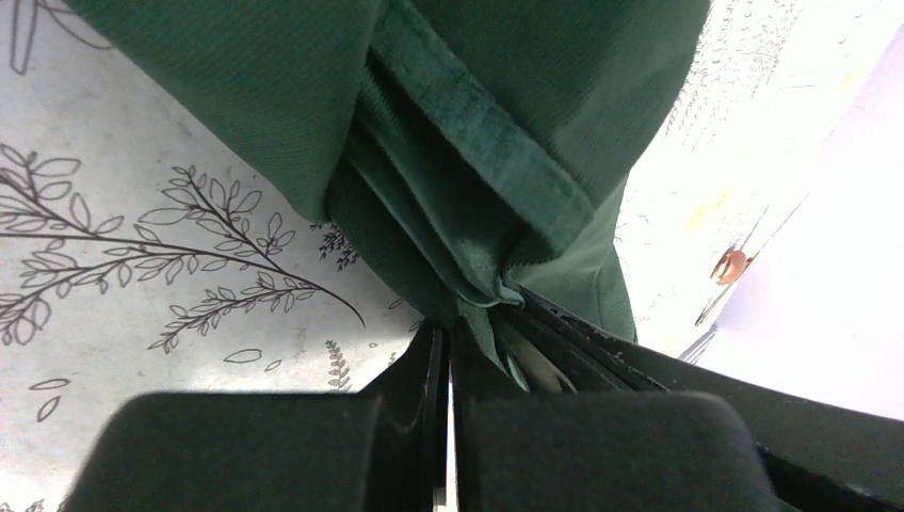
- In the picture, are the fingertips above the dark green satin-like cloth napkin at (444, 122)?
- no
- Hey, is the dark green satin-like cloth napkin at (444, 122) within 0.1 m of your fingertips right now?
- yes
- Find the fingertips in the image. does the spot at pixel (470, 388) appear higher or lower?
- lower
